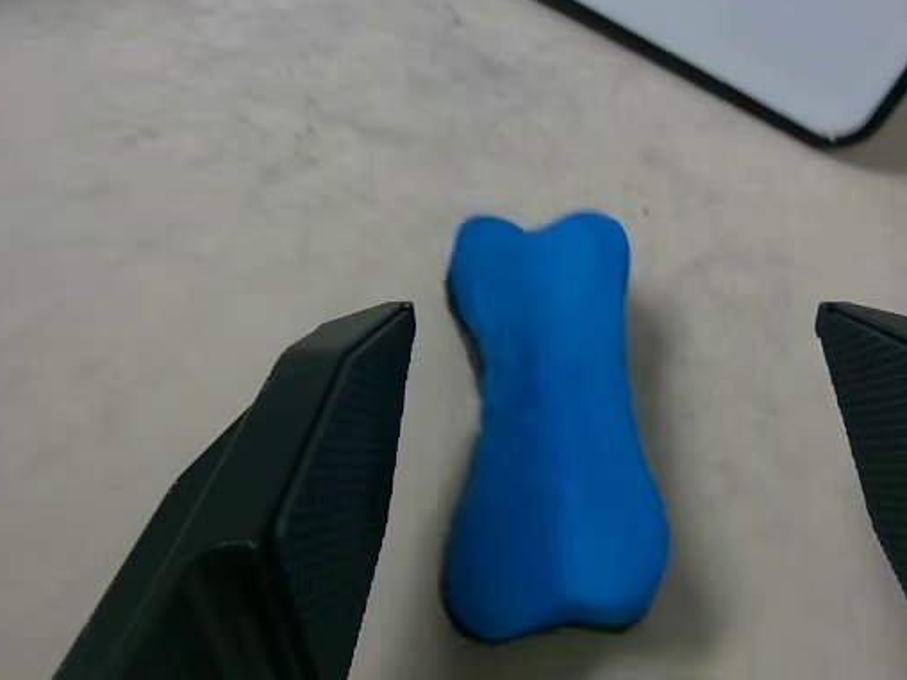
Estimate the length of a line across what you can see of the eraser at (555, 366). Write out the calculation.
Physical size ≈ 7.1 cm
Edges: (555, 220), (555, 627)
Apparent size = 627 - 220 = 407 px
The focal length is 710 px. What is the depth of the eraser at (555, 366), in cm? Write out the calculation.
Depth = focal length · physical size / apparent size = 710 · 7.1 / 407 = 12.4 cm
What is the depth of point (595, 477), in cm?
11.0
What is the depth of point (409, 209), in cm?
16.2
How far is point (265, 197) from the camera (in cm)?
15.4
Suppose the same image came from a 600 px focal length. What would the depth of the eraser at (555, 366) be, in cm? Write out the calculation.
Depth = focal length · physical size / apparent size = 600 · 7.1 / 407 = 10.5 cm
